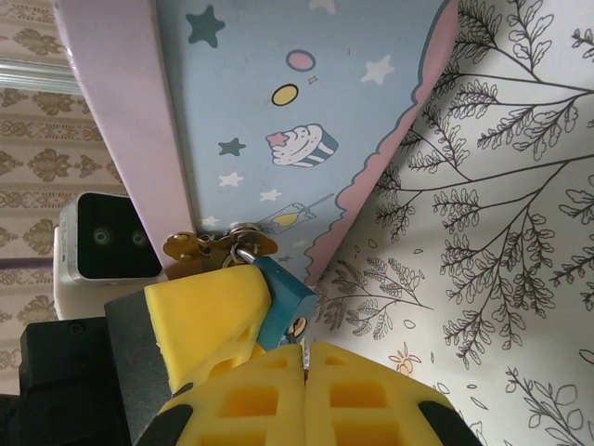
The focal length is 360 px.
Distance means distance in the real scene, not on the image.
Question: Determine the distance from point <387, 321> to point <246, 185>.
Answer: 3.3 inches

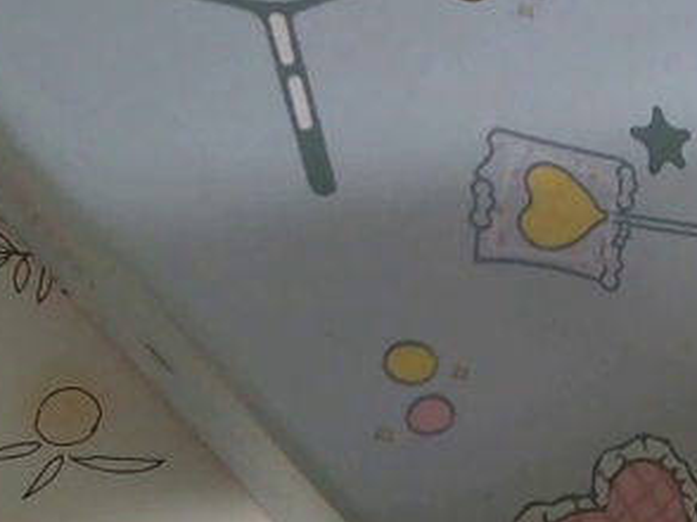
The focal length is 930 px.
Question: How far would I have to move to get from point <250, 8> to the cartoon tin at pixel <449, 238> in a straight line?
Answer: 0.9 inches

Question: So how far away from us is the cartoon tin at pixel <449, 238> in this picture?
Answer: 2.9 inches

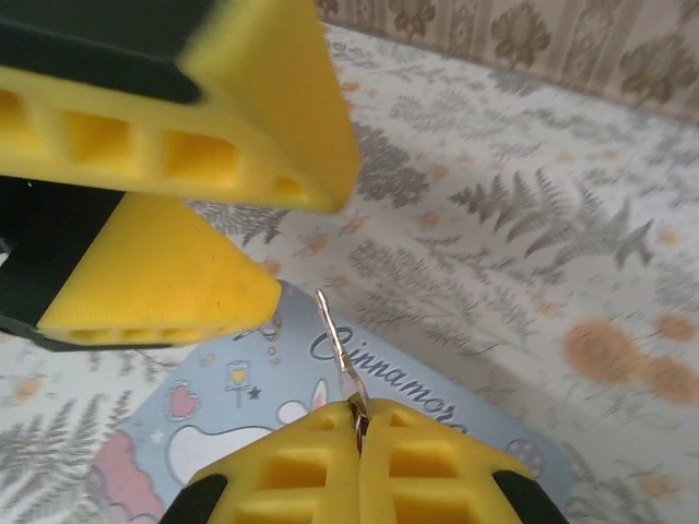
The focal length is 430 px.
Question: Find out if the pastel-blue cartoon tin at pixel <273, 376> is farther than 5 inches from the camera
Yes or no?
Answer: yes

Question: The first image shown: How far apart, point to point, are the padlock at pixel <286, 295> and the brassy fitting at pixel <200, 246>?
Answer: 1.4 inches

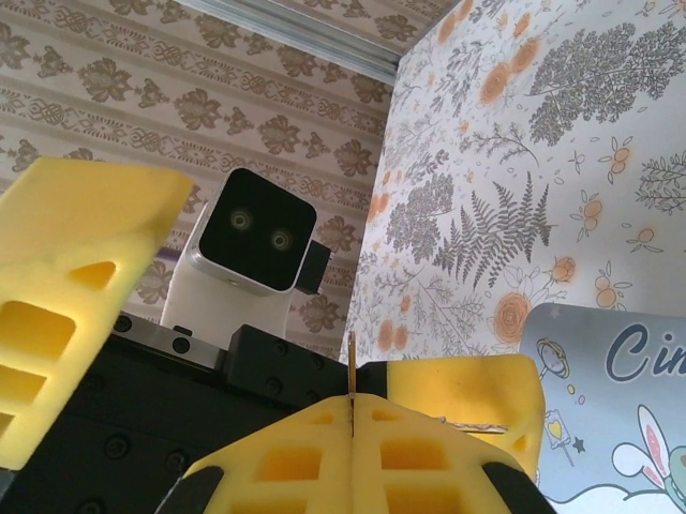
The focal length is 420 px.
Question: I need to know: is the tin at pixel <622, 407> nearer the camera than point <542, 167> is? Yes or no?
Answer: yes

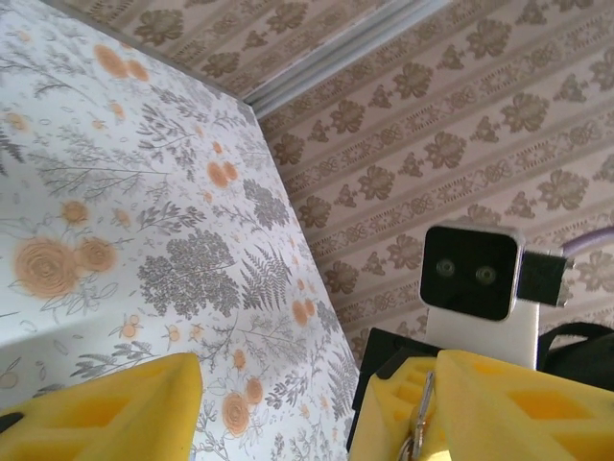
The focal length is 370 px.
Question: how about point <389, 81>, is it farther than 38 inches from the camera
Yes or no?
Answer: no

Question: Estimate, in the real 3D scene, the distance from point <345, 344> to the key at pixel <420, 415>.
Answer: 22.8 inches

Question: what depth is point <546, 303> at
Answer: 6.4 inches

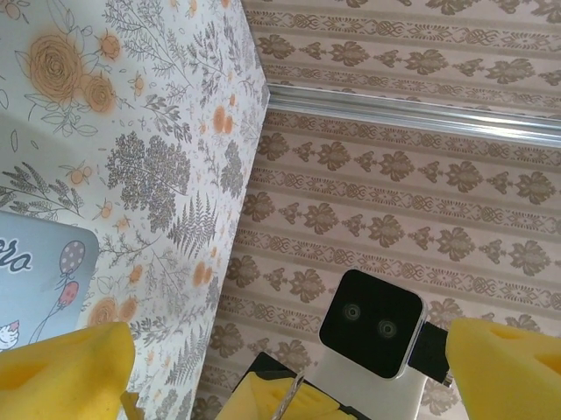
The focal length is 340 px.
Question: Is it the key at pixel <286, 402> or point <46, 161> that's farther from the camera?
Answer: point <46, 161>

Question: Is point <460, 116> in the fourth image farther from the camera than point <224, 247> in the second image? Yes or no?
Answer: yes

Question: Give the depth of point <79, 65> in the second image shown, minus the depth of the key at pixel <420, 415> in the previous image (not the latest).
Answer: -1.9 inches

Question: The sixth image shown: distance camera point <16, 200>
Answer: 8.5 inches

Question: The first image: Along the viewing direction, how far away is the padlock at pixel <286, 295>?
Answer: 4.2 inches

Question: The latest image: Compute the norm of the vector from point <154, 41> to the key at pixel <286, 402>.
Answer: 13.0 inches

